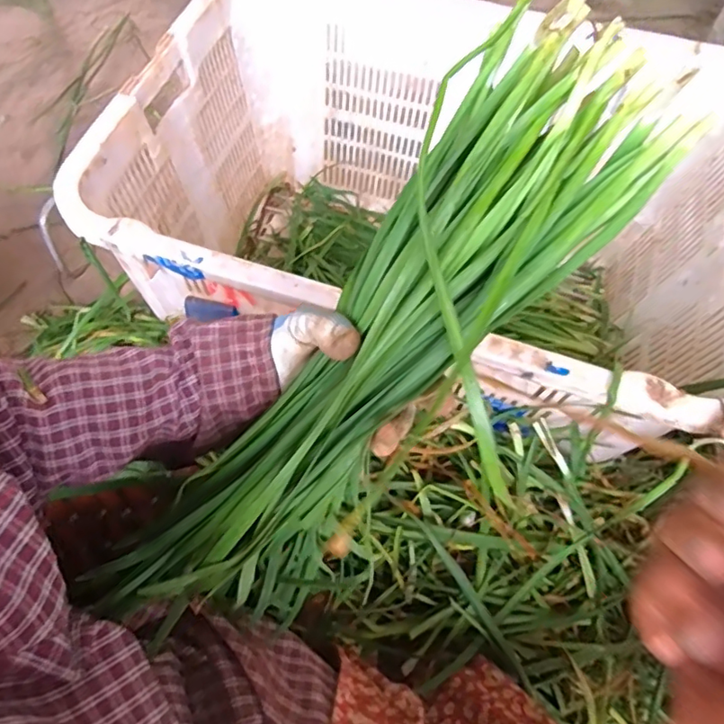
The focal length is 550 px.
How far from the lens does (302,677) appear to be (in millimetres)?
389

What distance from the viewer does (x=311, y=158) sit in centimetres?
93.5

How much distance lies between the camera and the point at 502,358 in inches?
18.36

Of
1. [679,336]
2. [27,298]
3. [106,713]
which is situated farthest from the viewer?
[27,298]

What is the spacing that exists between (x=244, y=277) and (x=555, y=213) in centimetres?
27.8

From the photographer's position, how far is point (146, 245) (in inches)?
19.59

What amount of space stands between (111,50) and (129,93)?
0.780 metres

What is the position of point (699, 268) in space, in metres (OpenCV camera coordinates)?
(0.372, -0.105, 0.646)

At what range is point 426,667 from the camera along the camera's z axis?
524 millimetres

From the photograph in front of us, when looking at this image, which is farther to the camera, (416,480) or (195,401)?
(416,480)

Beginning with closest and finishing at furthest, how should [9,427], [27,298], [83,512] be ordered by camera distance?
1. [9,427]
2. [83,512]
3. [27,298]

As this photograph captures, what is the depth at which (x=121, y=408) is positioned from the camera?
0.353m

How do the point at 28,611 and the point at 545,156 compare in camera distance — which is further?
the point at 545,156

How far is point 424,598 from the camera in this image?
0.547m

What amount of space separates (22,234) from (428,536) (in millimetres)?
867

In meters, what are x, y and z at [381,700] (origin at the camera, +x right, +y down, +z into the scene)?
(0.012, 0.238, 0.400)

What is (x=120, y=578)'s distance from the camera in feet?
1.140

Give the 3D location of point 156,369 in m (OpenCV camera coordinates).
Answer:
(-0.140, 0.005, 0.364)

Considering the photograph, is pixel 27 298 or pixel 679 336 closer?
pixel 679 336

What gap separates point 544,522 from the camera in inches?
22.96

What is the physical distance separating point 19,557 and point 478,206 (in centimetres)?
27.7

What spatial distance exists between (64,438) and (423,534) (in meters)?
0.346

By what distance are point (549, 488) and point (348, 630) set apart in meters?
0.251
